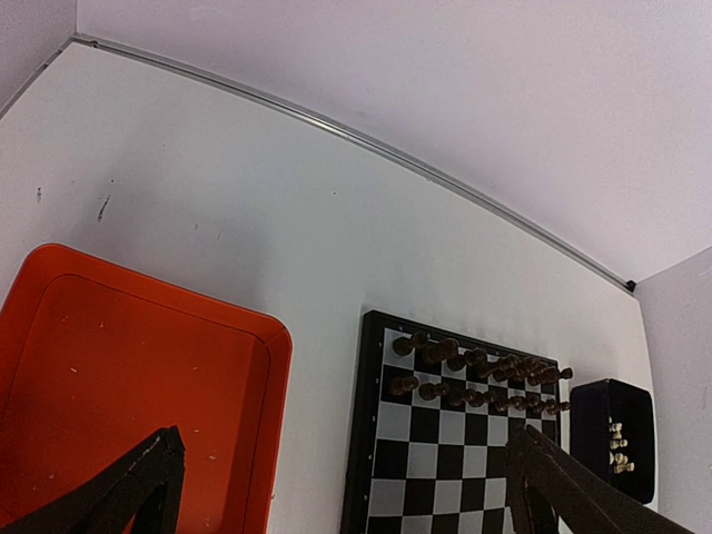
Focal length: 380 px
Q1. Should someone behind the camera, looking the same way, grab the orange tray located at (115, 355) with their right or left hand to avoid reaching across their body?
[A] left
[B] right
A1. A

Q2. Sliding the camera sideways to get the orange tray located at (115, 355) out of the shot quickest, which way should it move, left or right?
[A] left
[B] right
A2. B

